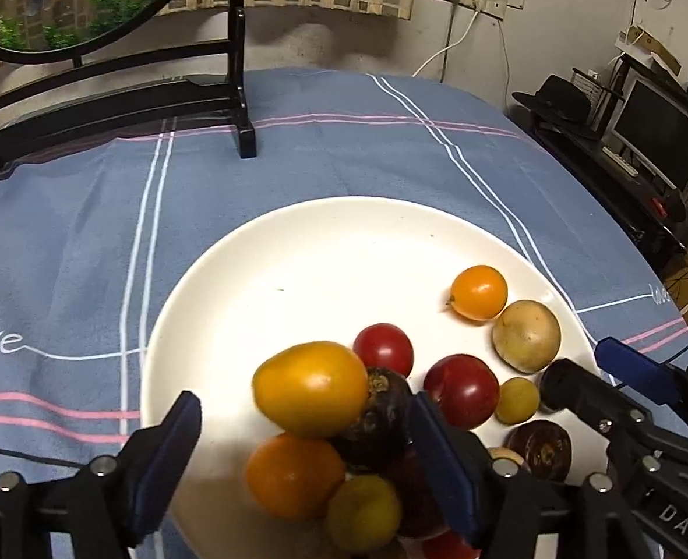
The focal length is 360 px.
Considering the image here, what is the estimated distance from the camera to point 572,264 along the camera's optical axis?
11.10 inches

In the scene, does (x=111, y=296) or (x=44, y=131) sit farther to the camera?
(x=44, y=131)

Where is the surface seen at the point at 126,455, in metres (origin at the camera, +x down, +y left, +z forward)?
(0.042, 0.051, 0.066)

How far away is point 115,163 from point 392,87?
0.39 metres

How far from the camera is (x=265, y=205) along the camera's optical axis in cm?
28.1

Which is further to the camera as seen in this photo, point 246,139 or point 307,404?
point 246,139

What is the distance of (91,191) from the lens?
258 millimetres

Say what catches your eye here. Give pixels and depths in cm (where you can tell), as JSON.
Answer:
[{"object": "white plate", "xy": [198, 281], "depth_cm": 17.7}, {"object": "yellow-orange fruit", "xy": [312, 387], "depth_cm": 11.5}, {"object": "dark purple fruit", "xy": [375, 421], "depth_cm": 13.5}, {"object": "black stand", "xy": [69, 2]}, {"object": "monitor", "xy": [663, 136]}]

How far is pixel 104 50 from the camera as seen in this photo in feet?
2.14

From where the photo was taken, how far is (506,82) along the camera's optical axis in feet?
3.49

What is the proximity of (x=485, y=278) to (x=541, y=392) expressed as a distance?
77 mm

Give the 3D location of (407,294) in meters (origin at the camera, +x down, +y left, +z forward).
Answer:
(0.010, -0.041, 0.227)

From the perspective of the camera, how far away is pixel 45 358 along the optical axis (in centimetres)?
15.5

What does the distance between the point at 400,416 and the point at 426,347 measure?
0.07 meters

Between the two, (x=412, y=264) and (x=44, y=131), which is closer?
(x=412, y=264)

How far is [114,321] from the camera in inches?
7.27

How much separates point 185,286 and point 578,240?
1.161ft

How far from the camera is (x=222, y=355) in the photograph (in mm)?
175
